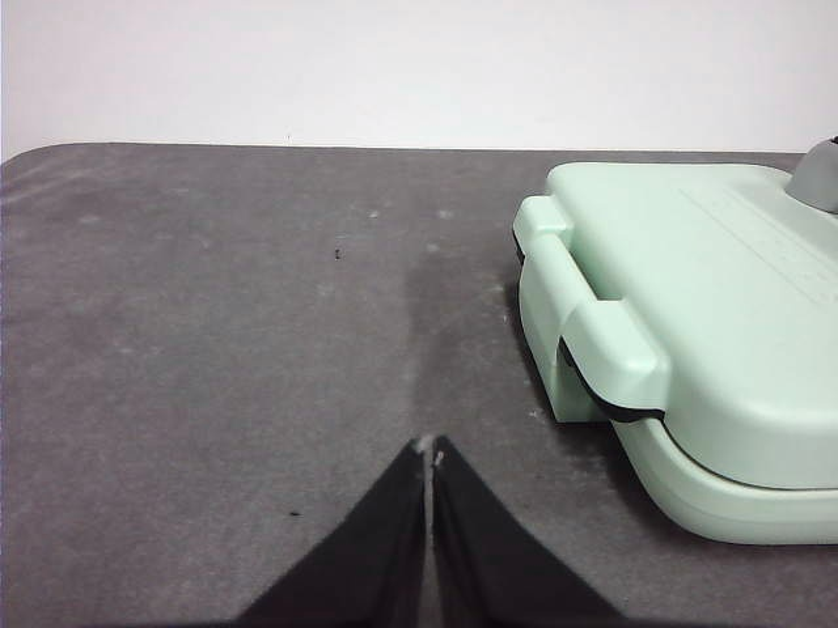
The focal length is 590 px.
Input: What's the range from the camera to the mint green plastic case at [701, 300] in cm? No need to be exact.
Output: Approximately 25 cm.
